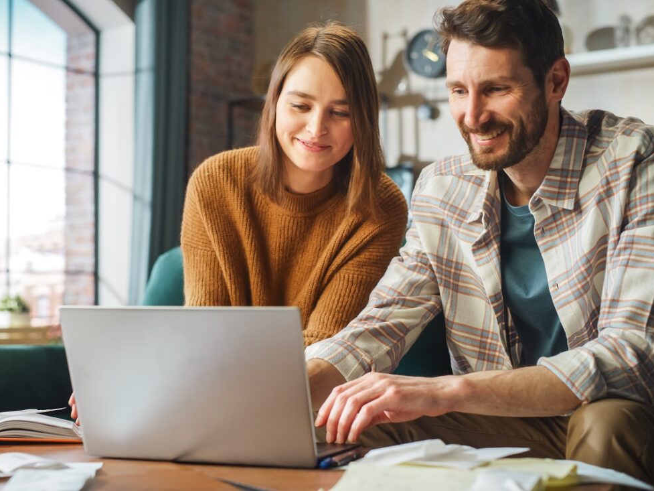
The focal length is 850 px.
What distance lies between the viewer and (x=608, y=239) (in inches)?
60.1

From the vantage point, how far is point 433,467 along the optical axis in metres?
1.00

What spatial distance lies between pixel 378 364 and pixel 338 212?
0.54 meters

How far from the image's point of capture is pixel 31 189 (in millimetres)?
4540

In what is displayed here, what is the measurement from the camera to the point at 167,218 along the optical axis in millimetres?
4666

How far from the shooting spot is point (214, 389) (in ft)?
3.43

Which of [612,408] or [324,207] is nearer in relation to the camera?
[612,408]

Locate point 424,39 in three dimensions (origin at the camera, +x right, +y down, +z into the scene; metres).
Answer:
(0.56, -1.19, 4.93)

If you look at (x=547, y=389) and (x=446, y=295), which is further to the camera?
(x=446, y=295)

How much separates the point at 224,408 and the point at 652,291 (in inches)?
28.9

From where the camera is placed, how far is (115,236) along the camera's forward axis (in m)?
4.79

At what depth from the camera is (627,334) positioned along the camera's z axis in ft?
4.46

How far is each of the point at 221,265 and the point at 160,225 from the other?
2.72m

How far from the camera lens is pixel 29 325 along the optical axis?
4.16m

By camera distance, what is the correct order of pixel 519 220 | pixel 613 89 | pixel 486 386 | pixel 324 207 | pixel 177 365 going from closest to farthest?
pixel 177 365 < pixel 486 386 < pixel 519 220 < pixel 324 207 < pixel 613 89

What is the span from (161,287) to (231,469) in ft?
4.54

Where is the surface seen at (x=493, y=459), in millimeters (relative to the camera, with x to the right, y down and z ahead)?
(199, 257, 1026)

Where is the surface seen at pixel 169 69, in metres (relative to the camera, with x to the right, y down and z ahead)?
(-0.88, -0.98, 4.76)

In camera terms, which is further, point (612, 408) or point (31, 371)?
point (31, 371)

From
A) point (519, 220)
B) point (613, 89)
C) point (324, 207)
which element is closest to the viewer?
point (519, 220)

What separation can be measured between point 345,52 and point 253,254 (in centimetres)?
51

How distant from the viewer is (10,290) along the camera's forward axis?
448cm

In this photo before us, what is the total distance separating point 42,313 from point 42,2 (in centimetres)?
169
